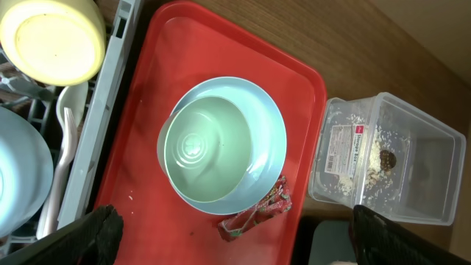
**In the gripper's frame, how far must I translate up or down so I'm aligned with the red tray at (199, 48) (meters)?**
up by 0.033 m

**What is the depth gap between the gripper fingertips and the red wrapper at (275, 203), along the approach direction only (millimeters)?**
about 221 mm

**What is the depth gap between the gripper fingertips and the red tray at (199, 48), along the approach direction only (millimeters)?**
about 261 mm

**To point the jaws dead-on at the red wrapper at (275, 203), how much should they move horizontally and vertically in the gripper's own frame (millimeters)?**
right by 63 mm; down by 196 mm

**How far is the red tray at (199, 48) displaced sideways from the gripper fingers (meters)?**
left by 0.049 m

